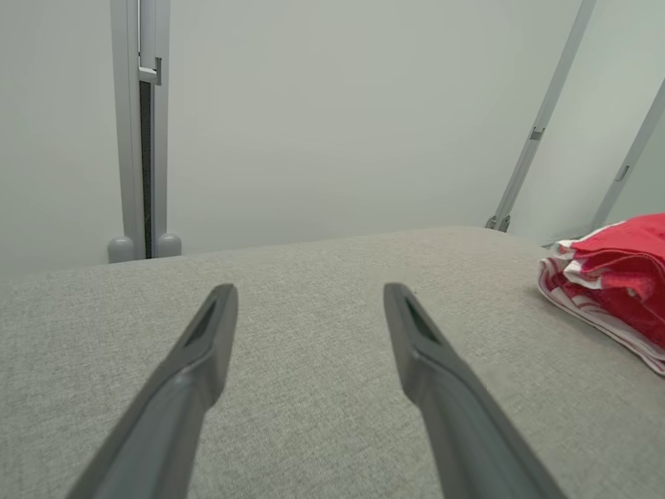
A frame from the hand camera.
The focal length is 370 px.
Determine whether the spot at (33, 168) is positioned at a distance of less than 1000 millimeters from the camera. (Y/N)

Y.

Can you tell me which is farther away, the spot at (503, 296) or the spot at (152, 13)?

The spot at (152, 13).

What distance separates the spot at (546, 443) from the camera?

188 millimeters.

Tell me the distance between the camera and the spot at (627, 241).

300 millimeters.

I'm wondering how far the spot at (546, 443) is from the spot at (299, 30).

626 millimeters.

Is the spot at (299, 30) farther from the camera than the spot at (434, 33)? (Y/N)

N.

